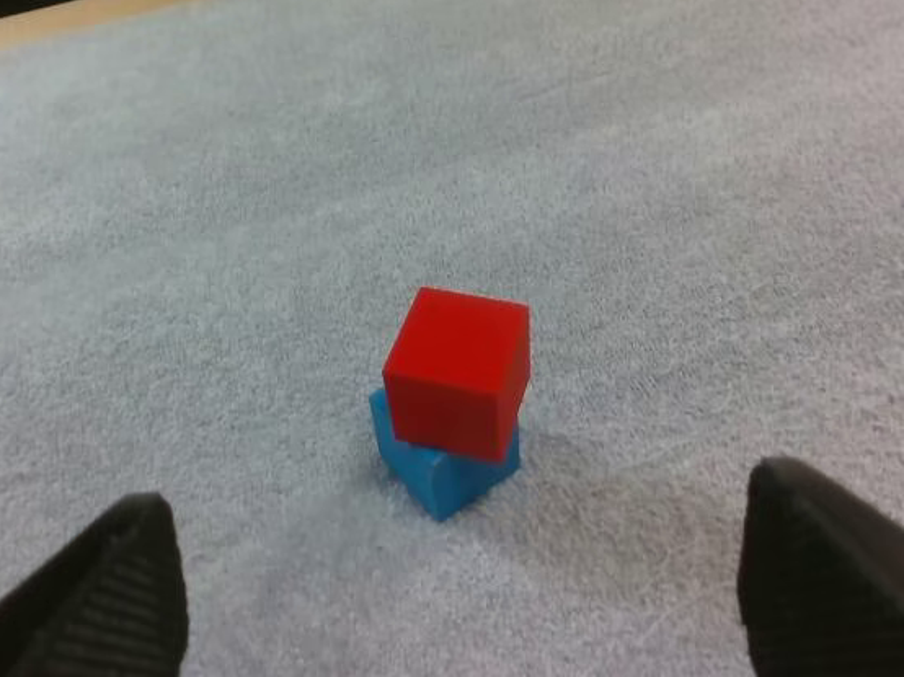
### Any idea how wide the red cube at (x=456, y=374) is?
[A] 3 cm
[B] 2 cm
[A] 3 cm

